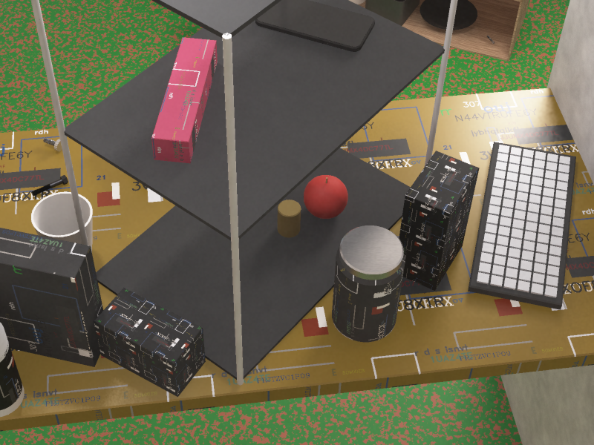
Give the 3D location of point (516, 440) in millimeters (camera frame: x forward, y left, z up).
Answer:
(2113, -444, -441)

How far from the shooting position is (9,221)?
1.546m

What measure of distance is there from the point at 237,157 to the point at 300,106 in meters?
0.117

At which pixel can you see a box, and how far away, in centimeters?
(436, 218), 137.1 centimeters

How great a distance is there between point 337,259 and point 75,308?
1.098 ft

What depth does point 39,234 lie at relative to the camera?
1.418 meters

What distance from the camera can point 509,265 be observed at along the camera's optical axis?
1488mm

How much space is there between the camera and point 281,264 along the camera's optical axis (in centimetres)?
149.5

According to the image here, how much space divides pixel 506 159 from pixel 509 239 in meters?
0.162

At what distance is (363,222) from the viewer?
155.1 cm

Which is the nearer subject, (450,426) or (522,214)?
(522,214)

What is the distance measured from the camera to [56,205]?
146.7 centimetres

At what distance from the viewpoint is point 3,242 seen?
127.1 cm

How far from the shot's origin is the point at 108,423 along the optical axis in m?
2.120

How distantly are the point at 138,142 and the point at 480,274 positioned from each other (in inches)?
20.86

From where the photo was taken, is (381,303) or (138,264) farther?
(138,264)

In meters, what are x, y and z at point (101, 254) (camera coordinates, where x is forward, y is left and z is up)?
(1.507, 0.282, -0.047)

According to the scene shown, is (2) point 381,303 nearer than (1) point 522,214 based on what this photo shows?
Yes
